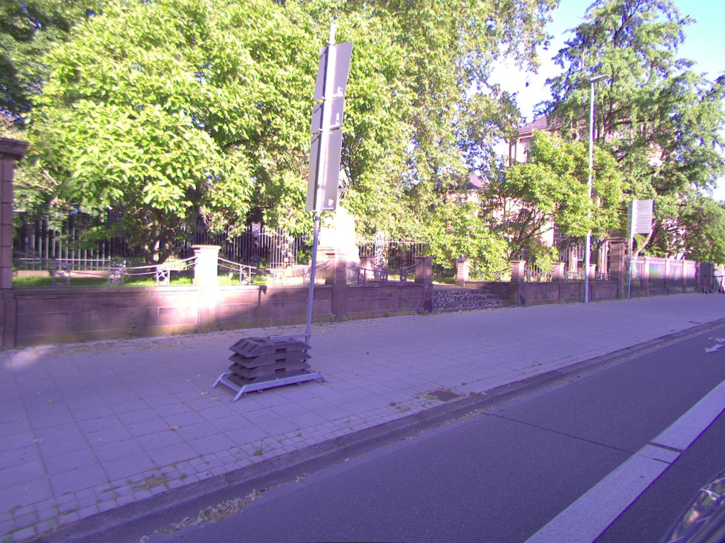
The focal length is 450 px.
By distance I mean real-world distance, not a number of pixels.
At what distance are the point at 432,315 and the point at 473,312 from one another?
170 centimetres

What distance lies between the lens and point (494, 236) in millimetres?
19205

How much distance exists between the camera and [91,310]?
21.9ft

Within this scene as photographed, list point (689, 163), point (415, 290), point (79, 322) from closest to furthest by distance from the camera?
point (79, 322) → point (415, 290) → point (689, 163)

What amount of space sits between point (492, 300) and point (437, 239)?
558 cm

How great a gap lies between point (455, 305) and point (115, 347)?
367 inches

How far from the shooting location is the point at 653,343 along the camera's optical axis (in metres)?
9.03

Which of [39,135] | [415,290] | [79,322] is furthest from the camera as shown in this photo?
[415,290]

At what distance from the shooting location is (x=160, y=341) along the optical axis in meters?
6.79

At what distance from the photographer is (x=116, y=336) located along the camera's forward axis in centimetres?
692

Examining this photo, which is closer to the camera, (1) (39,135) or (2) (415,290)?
(1) (39,135)

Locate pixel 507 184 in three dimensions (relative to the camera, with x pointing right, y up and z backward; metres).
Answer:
(6.01, 3.50, -18.80)

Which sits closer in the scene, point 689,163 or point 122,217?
point 122,217

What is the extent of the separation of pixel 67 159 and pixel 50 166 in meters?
0.25

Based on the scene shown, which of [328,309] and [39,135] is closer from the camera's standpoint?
[39,135]

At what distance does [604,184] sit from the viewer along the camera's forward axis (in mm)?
19632

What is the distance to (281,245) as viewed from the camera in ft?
96.3

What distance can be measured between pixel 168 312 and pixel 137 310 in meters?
0.51

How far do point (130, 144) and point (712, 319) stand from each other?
615 inches

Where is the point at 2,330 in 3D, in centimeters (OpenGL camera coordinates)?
(-476, -75, -587)

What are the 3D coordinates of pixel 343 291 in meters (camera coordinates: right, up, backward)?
(-0.42, -0.43, -9.89)

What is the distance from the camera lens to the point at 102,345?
6.34m

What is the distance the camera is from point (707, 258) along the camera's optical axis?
35.2 m
